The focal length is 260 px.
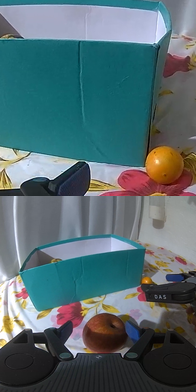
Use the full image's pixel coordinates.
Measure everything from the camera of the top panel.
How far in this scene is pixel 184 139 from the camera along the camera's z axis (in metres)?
0.245

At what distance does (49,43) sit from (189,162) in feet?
0.504

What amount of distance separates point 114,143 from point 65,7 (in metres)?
0.237

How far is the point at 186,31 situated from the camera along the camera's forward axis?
0.524 metres

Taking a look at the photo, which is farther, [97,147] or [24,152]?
[24,152]

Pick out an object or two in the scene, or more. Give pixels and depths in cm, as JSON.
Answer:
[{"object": "small orange fruit", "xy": [164, 164], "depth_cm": 18.7}]

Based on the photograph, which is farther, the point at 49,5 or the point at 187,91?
the point at 49,5

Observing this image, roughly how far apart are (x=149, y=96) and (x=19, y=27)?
0.290 metres

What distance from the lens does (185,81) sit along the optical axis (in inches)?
13.72

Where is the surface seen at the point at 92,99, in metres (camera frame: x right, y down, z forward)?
(-0.004, 0.001, 0.190)

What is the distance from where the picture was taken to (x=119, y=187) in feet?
0.649

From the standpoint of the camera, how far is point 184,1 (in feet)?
1.588

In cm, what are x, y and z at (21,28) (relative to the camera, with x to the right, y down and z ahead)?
(-12.6, -10.8, 39.5)

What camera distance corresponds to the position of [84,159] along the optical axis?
22.4 centimetres

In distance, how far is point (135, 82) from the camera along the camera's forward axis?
0.178 meters

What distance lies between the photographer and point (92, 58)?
0.175 metres

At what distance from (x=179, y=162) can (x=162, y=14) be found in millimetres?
184
